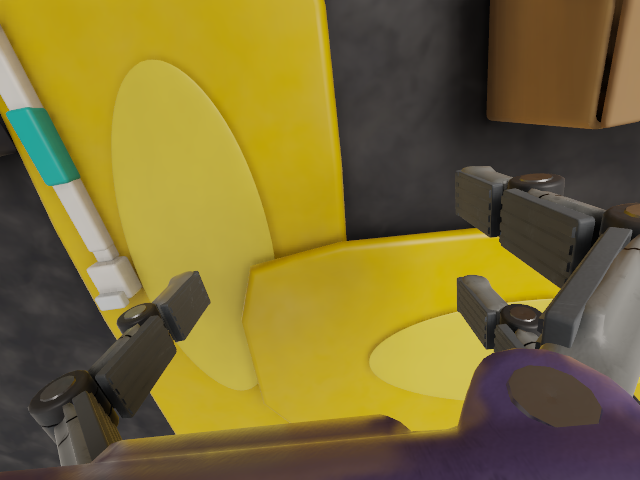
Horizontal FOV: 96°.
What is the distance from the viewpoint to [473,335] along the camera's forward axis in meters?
0.249

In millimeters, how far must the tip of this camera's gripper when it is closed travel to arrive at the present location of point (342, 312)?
109

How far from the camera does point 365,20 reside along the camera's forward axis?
0.603 ft

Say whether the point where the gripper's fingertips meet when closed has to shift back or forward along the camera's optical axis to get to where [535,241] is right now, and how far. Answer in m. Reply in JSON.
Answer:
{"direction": "back", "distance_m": 0.066}

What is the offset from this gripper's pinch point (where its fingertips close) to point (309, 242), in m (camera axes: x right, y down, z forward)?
(-0.011, -0.012, 0.088)

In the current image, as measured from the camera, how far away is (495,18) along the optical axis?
6.86 inches

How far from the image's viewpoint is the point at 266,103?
0.192 m

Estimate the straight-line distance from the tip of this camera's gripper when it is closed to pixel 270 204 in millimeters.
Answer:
94

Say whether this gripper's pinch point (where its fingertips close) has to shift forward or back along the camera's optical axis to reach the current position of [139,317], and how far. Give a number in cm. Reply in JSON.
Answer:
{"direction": "back", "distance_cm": 3.2}

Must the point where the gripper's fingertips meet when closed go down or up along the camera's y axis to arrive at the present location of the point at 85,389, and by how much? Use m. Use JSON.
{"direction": "down", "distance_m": 0.031}

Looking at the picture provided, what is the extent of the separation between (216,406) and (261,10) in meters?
0.362

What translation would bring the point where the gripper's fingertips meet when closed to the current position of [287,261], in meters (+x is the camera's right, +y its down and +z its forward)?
(-0.028, 0.003, 0.078)

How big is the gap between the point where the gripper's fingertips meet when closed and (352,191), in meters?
0.101

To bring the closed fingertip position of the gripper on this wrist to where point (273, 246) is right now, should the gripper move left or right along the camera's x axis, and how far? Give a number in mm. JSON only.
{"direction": "left", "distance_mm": 40}

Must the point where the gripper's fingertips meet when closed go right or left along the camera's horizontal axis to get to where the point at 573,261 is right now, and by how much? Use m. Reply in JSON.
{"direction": "right", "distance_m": 0.058}

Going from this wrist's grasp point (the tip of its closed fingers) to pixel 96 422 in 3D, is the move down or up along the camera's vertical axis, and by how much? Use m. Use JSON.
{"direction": "down", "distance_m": 0.032}

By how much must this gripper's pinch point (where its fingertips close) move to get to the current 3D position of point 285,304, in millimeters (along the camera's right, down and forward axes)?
(-31, 40, 93)

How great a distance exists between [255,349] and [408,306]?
5.50 inches

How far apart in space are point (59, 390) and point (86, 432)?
0.023 m

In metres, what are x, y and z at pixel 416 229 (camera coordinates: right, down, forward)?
(0.081, -0.009, 0.242)
